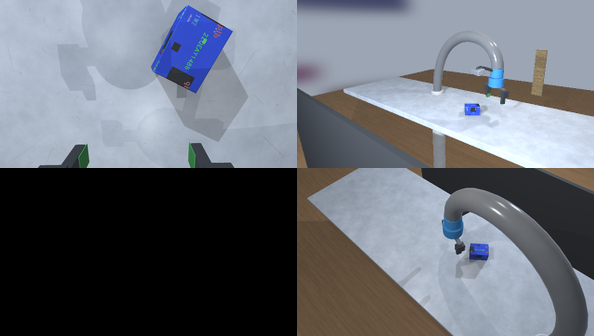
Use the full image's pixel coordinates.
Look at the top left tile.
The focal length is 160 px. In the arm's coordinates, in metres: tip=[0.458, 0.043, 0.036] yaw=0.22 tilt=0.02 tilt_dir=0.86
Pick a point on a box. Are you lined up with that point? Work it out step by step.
Box: pixel (190, 48)
Spot straight below the gripper: (140, 119)
Gap right in the image ≈ 0.056 m
Gap up in the image ≈ 0.097 m
Image right, in the arm's axes = (cos(yaw), sin(yaw)) = (cos(0.22), sin(0.22)) = (0.976, 0.218)
Image up, in the arm's axes = (-sin(yaw), cos(yaw)) = (-0.218, 0.976)
Move = gap right × image right + gap up × image up = 0.056 × (0.976, 0.218) + 0.097 × (-0.218, 0.976) = (0.034, 0.107) m
New position = tip + move = (0.458, 0.043) + (0.034, 0.107) = (0.492, 0.150) m
Distance to move = √(0.034² + 0.107²) = 0.112 m
Lined up (within 0.02 m)? 0.112 ≥ 0.02, so no
